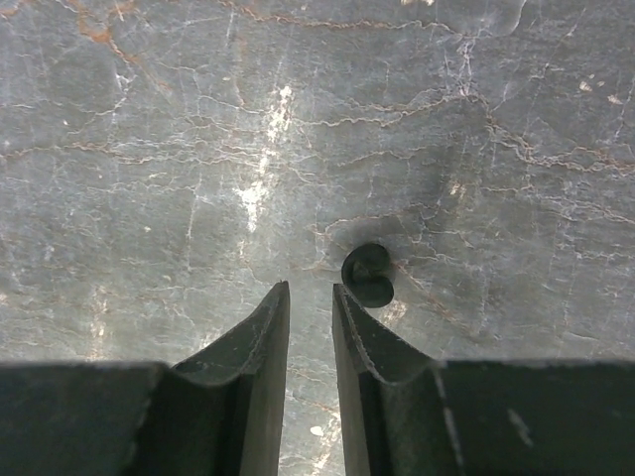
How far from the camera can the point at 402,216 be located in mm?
160

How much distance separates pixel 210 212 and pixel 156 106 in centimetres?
5.2

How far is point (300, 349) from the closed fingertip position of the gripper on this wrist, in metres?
0.055

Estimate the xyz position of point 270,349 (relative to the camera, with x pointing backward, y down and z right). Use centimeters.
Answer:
(-8.7, 2.5, -1.0)

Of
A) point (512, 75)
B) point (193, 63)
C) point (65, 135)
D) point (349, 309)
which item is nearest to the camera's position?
point (349, 309)

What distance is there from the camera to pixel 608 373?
0.034m

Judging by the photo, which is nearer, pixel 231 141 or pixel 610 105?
pixel 610 105

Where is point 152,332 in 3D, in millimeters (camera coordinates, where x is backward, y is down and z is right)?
(-211, 51, -89)

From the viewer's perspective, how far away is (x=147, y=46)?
6.44 inches

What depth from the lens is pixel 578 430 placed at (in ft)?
0.100

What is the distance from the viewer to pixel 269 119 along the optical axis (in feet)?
0.529

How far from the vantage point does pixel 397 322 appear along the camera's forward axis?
0.574ft

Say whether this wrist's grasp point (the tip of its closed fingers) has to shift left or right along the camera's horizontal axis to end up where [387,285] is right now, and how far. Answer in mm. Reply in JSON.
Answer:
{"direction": "right", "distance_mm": 33}

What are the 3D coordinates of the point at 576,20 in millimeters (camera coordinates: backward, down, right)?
(-127, -72, 87)

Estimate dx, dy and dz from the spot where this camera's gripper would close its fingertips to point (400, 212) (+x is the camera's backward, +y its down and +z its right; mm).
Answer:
(-11, -32, 37)

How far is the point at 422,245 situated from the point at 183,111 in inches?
4.65

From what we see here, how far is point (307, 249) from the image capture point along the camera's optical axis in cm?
17.5

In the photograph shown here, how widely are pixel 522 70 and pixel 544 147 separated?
1.11 inches

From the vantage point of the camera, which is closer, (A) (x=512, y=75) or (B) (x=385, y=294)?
(A) (x=512, y=75)

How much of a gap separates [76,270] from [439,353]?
0.193 m

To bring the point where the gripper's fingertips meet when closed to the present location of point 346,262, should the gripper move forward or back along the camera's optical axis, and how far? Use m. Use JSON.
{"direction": "forward", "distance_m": 0.020}

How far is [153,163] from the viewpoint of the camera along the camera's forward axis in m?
0.180

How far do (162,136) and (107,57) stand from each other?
0.134 feet

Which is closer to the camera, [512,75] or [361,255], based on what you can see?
[512,75]

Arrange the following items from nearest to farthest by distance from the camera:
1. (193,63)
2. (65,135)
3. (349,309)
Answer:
(349,309) → (193,63) → (65,135)

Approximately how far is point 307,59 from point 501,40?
2.76 inches

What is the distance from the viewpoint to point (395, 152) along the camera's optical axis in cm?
15.3
